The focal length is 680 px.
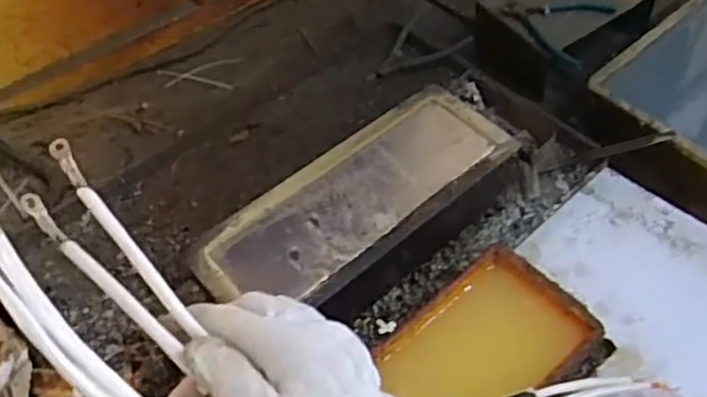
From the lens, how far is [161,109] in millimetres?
965

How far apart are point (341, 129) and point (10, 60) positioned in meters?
0.460

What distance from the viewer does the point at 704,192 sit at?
0.757 m

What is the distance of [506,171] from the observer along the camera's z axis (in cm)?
73.6

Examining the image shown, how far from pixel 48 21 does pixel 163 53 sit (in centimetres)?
15.4

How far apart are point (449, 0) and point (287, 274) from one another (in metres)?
0.672

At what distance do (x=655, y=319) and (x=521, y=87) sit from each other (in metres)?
0.378

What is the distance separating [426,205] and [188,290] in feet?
0.788

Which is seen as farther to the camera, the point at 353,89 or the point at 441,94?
the point at 353,89

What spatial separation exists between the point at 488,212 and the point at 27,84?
0.655 metres

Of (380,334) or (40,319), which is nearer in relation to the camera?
(40,319)

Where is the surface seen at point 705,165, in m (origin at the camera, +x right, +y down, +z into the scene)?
(0.399, -0.037, 0.738)

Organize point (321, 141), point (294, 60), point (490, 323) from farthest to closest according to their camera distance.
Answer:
point (294, 60)
point (321, 141)
point (490, 323)

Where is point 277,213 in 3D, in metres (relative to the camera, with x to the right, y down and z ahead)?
(-0.075, 0.014, 0.702)

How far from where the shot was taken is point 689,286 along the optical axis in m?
0.711

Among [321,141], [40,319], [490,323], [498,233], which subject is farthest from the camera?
[321,141]

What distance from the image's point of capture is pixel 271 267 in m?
0.663

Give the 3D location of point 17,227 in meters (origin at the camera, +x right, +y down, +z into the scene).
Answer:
(-0.374, 0.030, 0.817)

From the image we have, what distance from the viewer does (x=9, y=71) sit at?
960mm

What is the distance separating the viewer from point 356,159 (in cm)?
73.8

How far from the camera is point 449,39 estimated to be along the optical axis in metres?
1.014

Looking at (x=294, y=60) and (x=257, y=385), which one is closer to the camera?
(x=257, y=385)

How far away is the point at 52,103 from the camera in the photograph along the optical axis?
0.984 meters
